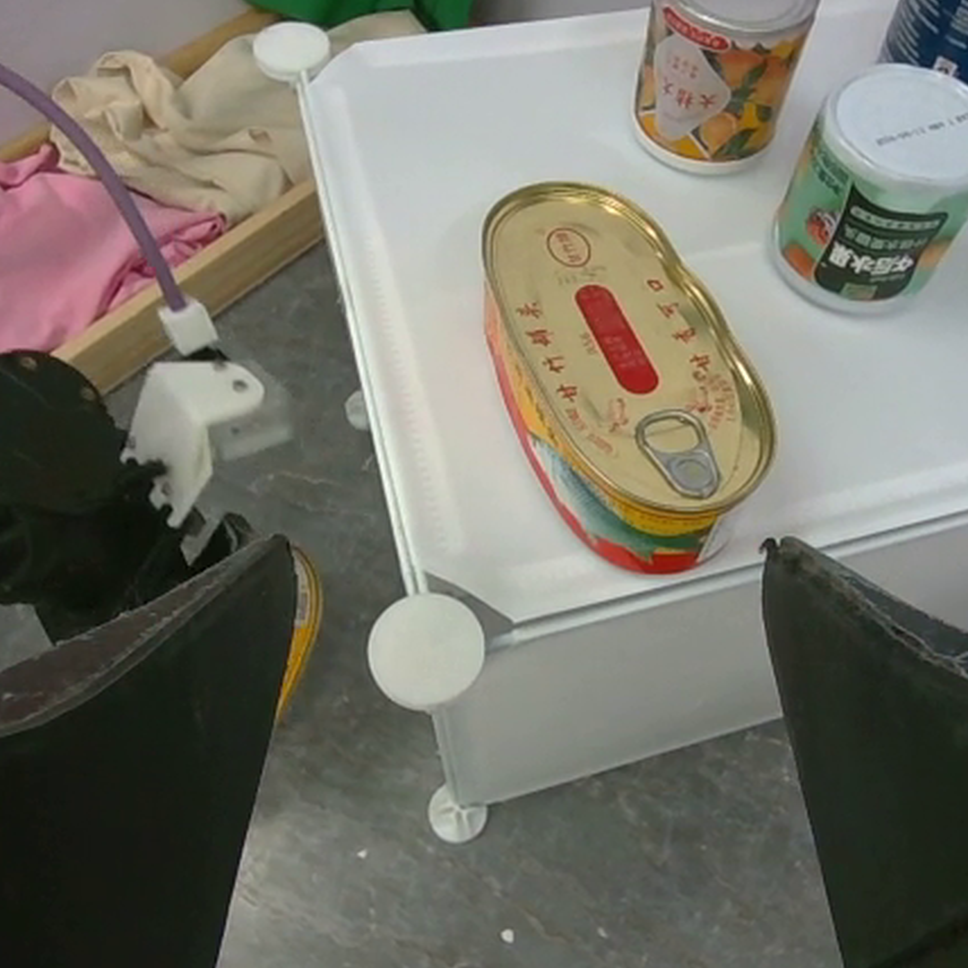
Question: What would you say the width of the small green-white can is? In mm, please. A rough figure will do. Digits only.
Answer: 63

Question: check: width of the red-yellow oval tin at (x=638, y=408) < 60 mm? Yes or no?
Answer: no

Question: The small green-white can is how far from the camera? In mm, please. A rough figure will do. Digits only.
Answer: 304

Question: If you measured straight from the small green-white can at (x=901, y=159) to the red-yellow oval tin at (x=638, y=408) with a ruler, what would you get? In mm, please. A rough figure will do. Digits only.
Answer: 132

